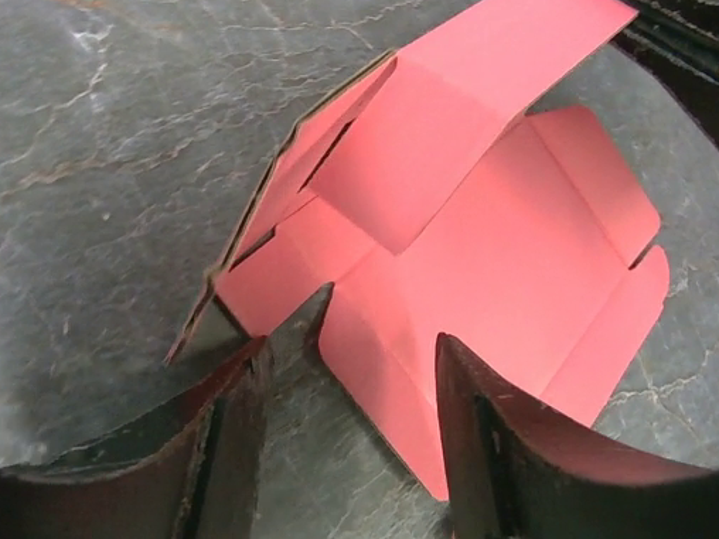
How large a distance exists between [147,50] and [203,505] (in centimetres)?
12.3

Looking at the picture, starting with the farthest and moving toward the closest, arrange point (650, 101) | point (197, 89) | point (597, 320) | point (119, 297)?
point (650, 101) → point (597, 320) → point (197, 89) → point (119, 297)

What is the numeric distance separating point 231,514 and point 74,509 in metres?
0.058

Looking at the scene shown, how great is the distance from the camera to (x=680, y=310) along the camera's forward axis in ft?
0.847

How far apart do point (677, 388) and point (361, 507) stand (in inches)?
6.61

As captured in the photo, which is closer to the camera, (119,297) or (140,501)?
(140,501)

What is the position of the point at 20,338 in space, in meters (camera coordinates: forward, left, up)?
(0.125, 0.077, -0.016)

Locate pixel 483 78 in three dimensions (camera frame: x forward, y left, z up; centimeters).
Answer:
(9.3, -2.1, 3.2)

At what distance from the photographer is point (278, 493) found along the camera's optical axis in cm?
14.8

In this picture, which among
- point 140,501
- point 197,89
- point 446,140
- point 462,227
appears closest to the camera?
point 140,501

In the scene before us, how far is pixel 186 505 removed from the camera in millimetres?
77

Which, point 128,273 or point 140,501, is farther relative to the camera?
point 128,273

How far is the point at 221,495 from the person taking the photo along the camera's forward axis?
0.094 m

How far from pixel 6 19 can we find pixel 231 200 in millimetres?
69

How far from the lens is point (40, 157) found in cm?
13.5

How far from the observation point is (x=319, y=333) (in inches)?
6.42

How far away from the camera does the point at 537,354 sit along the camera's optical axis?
201 mm

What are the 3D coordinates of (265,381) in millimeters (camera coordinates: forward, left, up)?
(134, 23, -27)

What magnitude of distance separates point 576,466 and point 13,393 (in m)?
0.118

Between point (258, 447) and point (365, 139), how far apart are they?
7.4 centimetres

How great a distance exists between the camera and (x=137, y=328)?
138 mm

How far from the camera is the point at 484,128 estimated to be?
0.290 feet

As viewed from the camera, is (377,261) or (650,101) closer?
(377,261)
